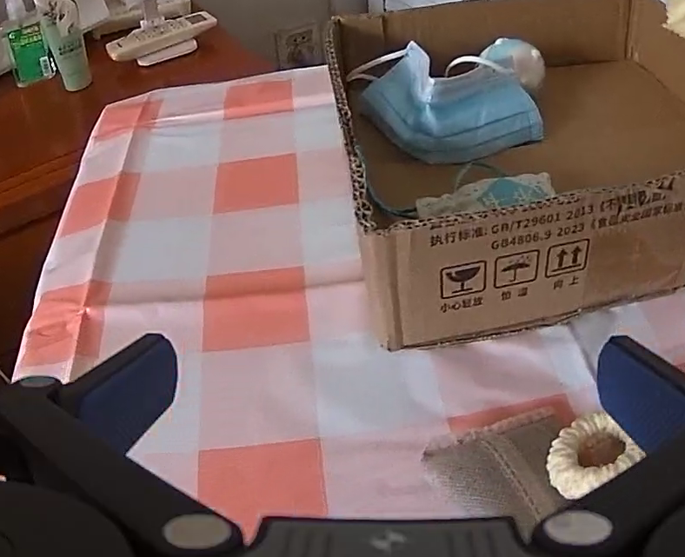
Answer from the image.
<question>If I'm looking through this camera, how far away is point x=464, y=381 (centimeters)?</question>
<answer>roughly 29.5cm</answer>
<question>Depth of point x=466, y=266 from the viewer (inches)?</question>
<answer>roughly 10.7in</answer>
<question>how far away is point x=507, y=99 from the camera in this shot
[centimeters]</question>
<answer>roughly 38.4cm</answer>
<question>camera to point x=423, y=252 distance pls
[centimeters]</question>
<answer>roughly 26.3cm</answer>
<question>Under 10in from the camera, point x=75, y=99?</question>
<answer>no</answer>
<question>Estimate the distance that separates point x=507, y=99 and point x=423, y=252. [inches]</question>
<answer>roughly 6.7in</answer>
